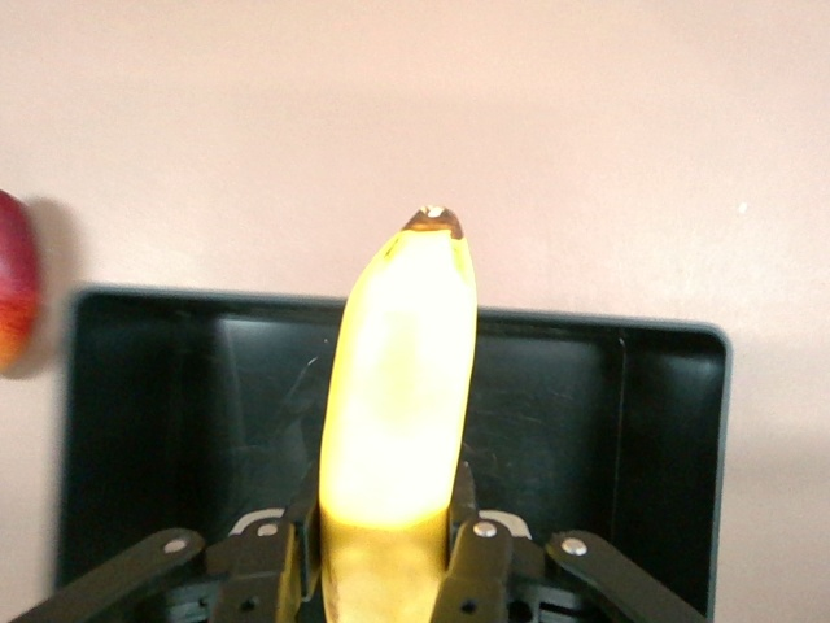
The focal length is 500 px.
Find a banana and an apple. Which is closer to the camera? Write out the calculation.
Banana: pixel (398, 390), depth ≈ 13.0 cm
Apple: pixel (18, 249), depth ≈ 30.6 cm
Depths: 13.0 < 30.6
Closer: banana
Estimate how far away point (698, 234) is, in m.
0.332
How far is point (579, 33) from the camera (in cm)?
33.1
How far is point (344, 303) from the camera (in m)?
0.263
